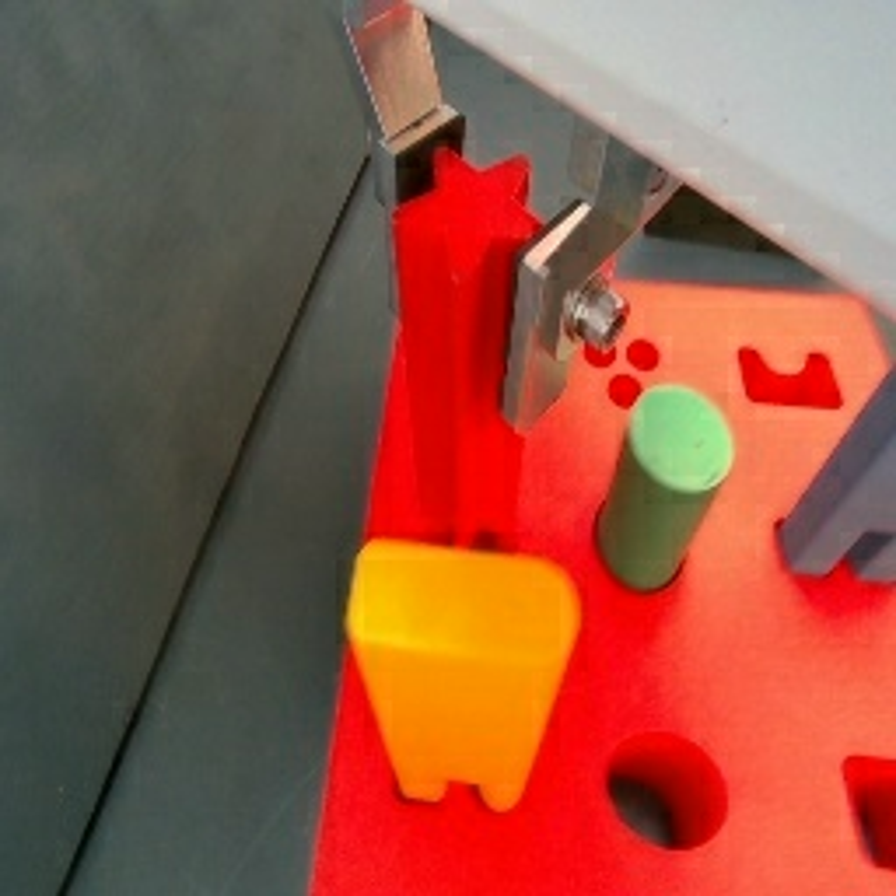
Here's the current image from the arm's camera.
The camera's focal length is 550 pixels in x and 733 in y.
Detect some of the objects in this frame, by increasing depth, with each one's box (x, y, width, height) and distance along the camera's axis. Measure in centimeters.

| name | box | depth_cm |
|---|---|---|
| yellow plastic block | [346, 539, 235, 273] | 9.4 |
| green cylinder | [598, 385, 137, 207] | 17.2 |
| gray plastic block | [780, 368, 116, 213] | 18.0 |
| red board with holes | [312, 284, 584, 612] | 18.1 |

